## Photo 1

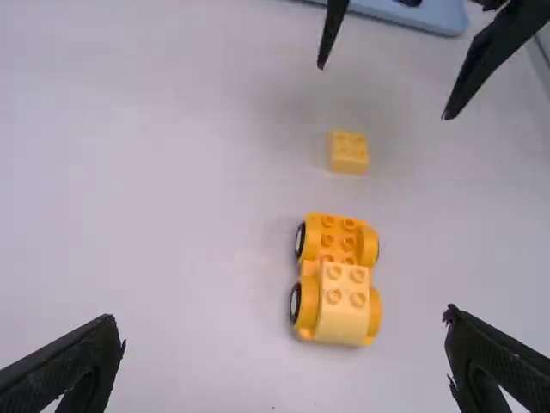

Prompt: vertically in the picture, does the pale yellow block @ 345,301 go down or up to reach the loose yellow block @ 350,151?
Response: Up

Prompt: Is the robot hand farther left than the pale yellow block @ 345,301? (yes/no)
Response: Yes

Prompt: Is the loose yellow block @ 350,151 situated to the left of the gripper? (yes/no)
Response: No

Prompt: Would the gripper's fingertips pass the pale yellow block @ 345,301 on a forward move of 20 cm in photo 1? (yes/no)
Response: Yes

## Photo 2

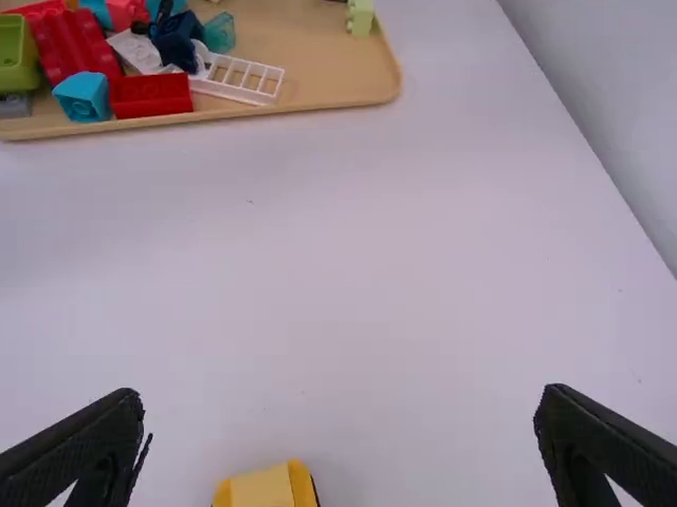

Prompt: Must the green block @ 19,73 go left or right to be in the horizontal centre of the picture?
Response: Right

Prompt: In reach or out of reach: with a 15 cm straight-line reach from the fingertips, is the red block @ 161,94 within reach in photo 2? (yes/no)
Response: No

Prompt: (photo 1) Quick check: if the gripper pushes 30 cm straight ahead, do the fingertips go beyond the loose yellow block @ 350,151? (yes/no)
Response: Yes

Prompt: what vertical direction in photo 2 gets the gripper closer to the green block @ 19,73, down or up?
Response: Up

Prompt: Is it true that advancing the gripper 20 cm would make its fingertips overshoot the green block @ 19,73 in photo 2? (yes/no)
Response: No

